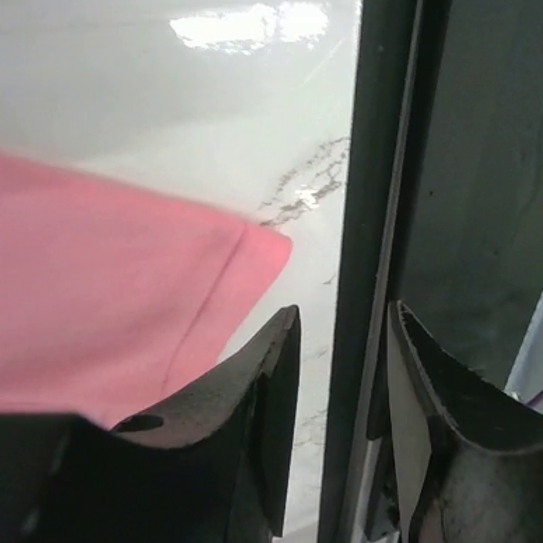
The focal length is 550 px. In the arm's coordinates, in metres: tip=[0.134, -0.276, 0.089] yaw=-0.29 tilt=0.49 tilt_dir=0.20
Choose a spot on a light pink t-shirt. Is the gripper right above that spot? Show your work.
Light pink t-shirt: at (31, 288)
Going straight down, the gripper lands at: (248, 176)
Offset right in the picture ~ -0.085 m
Offset up in the picture ~ -0.023 m
Picture right, in the arm's axes = (cos(yaw), sin(yaw)) = (cos(-0.29), sin(-0.29)) = (0.958, -0.286)
Picture up, in the arm's axes = (-sin(yaw), cos(yaw)) = (0.286, 0.958)
Move = offset right * picture right + offset up * picture up = -0.085 * (0.958, -0.286) + (-0.023) * (0.286, 0.958) = (-0.088, 0.002) m
Goal = tip + move = (0.134, -0.276) + (-0.088, 0.002) = (0.046, -0.274) m
Length of the move = sqrt((-0.088)**2 + 0.002**2) = 0.088 m
Lined up (within 0.02 m)? 0.088 >= 0.02, so no
